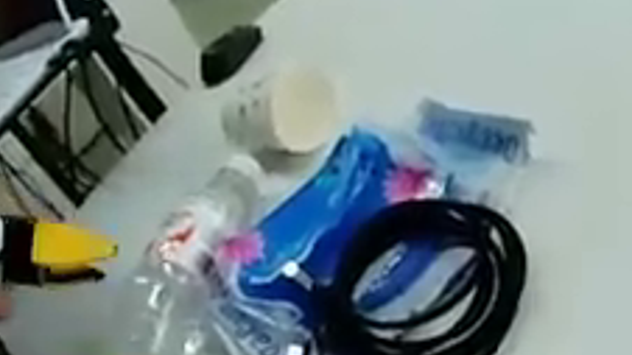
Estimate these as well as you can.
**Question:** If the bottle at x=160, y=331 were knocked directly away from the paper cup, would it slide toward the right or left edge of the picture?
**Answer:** left

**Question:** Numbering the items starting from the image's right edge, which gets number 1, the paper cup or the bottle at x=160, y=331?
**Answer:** the paper cup

